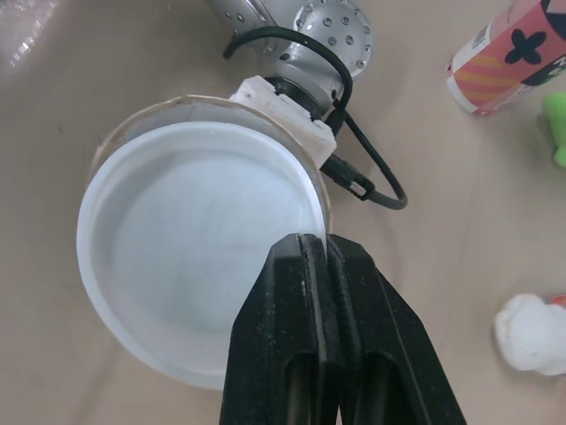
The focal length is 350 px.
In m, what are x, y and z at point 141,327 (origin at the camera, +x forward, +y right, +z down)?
(0.100, -0.042, 0.033)

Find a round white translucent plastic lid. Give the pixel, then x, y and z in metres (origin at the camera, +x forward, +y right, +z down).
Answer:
(199, 266), at (0.107, -0.026, 0.016)

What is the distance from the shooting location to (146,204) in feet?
0.337

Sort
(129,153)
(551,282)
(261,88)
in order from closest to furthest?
1. (129,153)
2. (261,88)
3. (551,282)

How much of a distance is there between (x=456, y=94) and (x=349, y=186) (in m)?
0.191

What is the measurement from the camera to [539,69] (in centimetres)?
26.1

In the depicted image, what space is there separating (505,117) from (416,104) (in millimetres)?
106

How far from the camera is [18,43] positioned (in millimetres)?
230

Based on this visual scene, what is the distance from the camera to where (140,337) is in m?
0.099

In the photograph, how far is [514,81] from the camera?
0.923 ft

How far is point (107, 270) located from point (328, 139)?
0.384 feet

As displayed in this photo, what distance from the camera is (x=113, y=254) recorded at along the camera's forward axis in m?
0.101

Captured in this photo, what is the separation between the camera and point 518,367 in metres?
0.283

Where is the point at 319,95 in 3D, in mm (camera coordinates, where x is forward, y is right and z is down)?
(203, 20, -69)

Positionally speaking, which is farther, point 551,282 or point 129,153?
point 551,282

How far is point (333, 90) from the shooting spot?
0.680 feet

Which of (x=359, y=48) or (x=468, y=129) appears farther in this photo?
(x=468, y=129)

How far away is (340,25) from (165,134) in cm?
16.1
